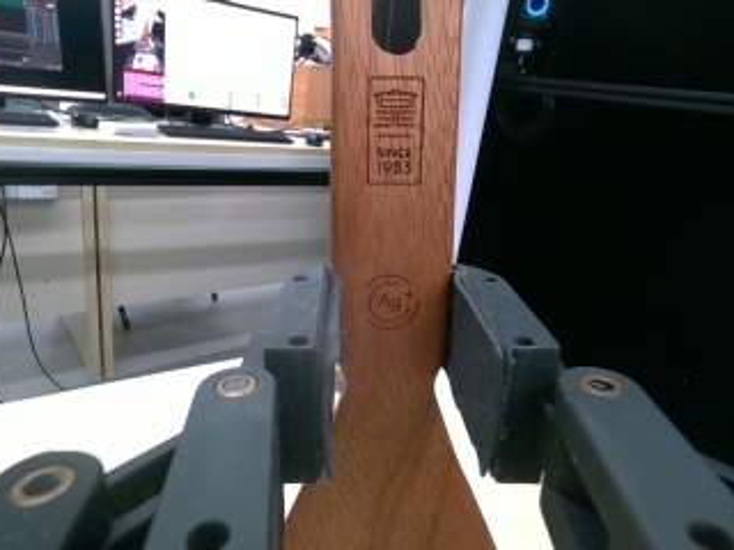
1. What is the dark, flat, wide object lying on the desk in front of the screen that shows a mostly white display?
It is a computer keyboard.
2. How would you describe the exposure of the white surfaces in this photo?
Bright and somewhat overexposed
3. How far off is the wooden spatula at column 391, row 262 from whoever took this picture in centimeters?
8.9
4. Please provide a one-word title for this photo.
Gripping
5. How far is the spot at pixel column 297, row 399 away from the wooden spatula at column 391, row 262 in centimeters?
3.0
